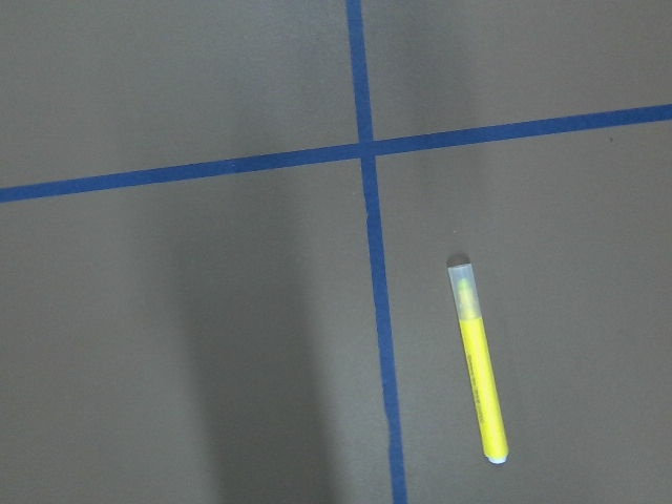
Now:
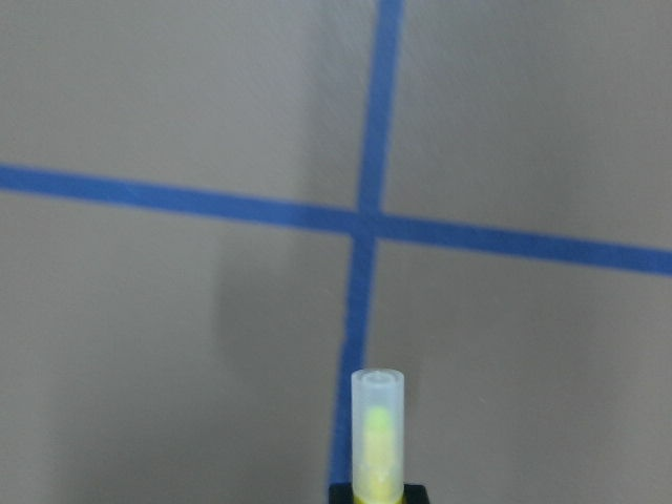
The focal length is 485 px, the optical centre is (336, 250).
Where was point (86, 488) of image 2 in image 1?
[270, 343]
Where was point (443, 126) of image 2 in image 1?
[415, 98]
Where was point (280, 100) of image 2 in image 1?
[324, 107]
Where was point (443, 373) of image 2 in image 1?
[448, 233]
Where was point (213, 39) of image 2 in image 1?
[281, 84]
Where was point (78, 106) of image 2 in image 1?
[218, 139]
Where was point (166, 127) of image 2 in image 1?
[267, 138]
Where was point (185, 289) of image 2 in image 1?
[297, 222]
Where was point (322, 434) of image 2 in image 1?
[390, 282]
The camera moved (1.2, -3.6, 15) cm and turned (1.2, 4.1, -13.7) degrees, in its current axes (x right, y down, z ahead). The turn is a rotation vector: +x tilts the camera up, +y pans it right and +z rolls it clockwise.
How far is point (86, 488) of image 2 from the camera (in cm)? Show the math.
Match in image 1: (270, 343)
Lens distortion: small
Without the rotation = (270, 343) rotated by (-1.2, -4.1, 13.7) degrees = (212, 332)
Shift in y = 332 - 488 = -156 px
Pixels from centre = 332 - 250 = 82 px
Depth = (focal length * move down - pixels from centre * move ahead) / shift = (485 * (-3.6) - 82 * 15) / (-156) = (-1746 - 1230) / (-156) = -2976 / (-156) = 19.1 cm
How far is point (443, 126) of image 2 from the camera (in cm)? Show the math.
Match in image 1: (415, 98)
Lens distortion: small
Without the rotation = (415, 98) rotated by (-1.2, -4.1, 13.7) degrees = (412, 129)
Shift in x = 412 - 443 = -31 px
Pixels from centre = 412 - 336 = 76 px
Depth = (focal length * move right - pixels from centre * move ahead) / shift = (485 * 1.2 - 76 * 15) / (-31) = (582 - 1140) / (-31) = -558 / (-31) = 18.0 cm
